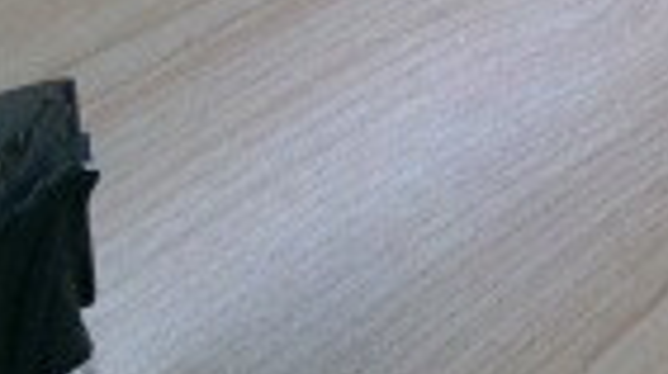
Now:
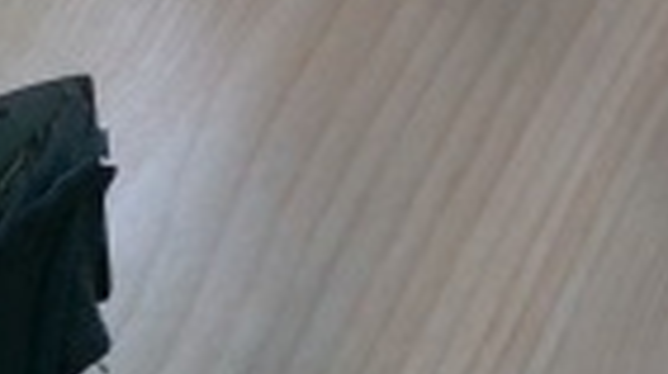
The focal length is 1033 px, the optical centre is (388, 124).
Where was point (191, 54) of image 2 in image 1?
out of view
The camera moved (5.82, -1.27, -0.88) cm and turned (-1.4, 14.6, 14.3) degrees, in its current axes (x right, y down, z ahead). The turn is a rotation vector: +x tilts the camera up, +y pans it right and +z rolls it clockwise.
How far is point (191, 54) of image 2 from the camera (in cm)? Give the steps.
Same point in image 1: out of view, so can't triangulate
Depth ≈ 19.4 cm
